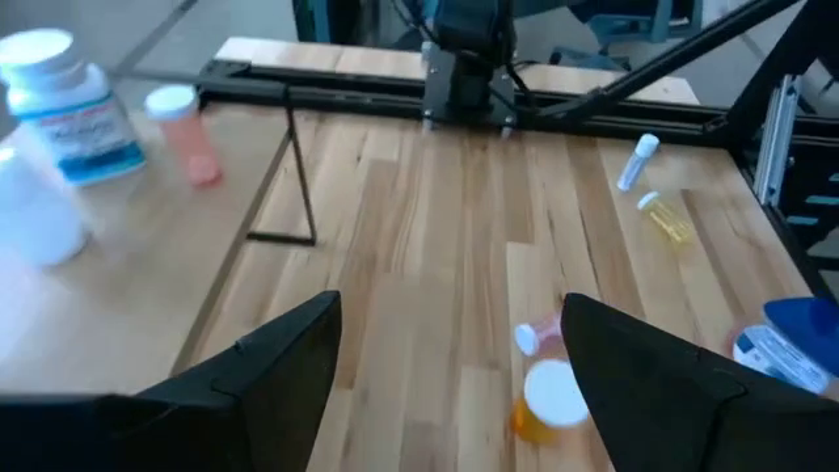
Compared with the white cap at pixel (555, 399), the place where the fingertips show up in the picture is higher.
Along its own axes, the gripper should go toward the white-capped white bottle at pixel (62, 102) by 21.7 cm left and 4.7 cm up.
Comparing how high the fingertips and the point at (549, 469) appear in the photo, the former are higher.
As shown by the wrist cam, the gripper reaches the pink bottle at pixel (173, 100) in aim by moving up.
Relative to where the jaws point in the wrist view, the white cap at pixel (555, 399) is 14.6 cm down.
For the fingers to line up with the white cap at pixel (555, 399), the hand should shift 8.0 cm right.
